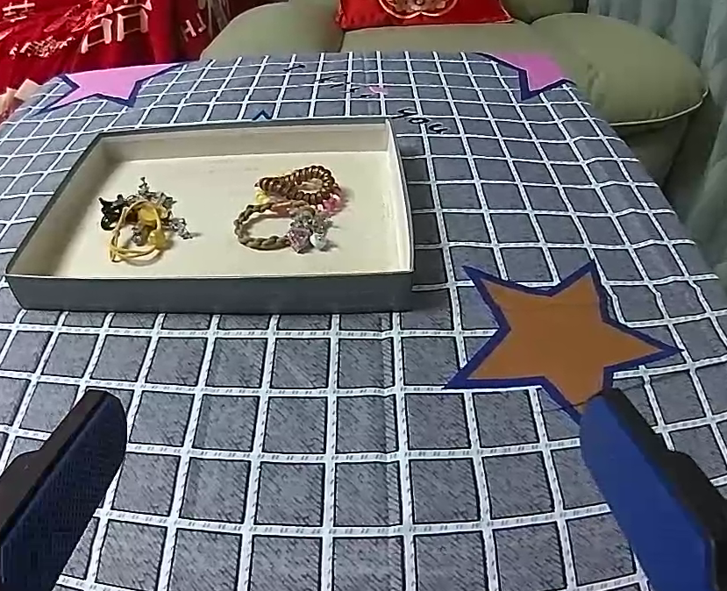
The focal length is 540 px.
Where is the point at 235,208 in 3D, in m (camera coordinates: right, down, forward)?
(-0.105, -0.071, 0.432)

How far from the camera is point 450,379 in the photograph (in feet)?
1.035

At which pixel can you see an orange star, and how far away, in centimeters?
[567, 340], 33.5 centimeters

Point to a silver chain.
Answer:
(153,202)

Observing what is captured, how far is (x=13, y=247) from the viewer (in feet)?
1.316

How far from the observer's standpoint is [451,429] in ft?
0.957

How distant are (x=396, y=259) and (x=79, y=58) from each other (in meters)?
1.039

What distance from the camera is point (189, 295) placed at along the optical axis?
33.6 cm

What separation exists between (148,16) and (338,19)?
0.440 m

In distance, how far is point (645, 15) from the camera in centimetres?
105.7

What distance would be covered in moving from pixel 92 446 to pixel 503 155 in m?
0.478

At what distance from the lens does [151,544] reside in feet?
0.781

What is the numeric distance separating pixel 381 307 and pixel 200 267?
0.136m

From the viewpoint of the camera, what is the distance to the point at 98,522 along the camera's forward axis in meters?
0.244

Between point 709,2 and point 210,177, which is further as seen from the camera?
point 709,2

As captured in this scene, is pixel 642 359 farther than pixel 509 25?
No

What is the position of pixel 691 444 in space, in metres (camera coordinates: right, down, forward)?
(0.196, 0.094, 0.273)

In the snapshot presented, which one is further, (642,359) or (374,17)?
(374,17)

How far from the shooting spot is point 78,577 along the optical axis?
0.220 meters
